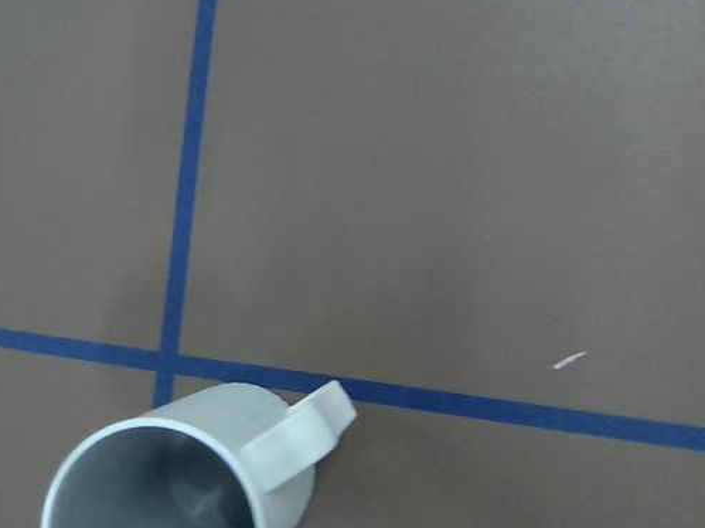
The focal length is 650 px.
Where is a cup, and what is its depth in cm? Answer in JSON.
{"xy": [238, 466], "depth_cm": 21.2}
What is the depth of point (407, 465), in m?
0.298
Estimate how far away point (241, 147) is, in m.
0.327
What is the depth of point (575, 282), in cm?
29.2
